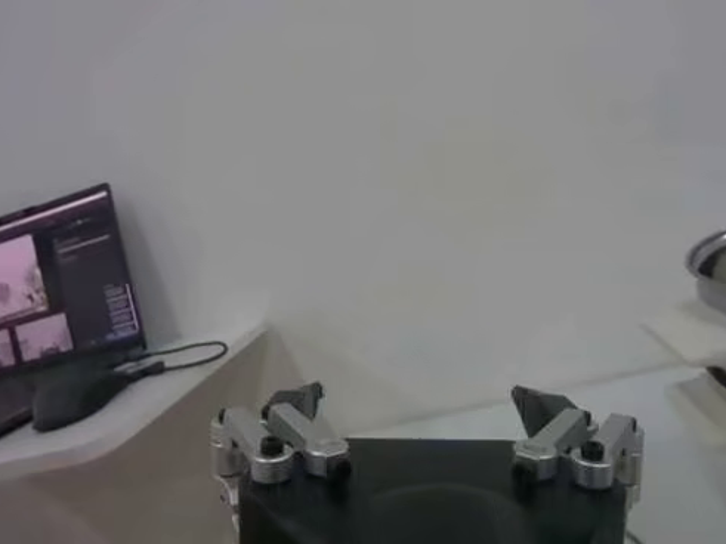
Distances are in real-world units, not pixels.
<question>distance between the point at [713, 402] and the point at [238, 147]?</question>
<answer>629mm.</answer>
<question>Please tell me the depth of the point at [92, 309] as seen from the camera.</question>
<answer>761mm.</answer>
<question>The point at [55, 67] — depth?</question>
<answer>744mm.</answer>
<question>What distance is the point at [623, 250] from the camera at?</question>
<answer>615mm.</answer>
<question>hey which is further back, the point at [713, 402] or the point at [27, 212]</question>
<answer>The point at [27, 212].</answer>
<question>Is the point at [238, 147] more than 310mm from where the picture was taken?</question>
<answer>Yep.</answer>
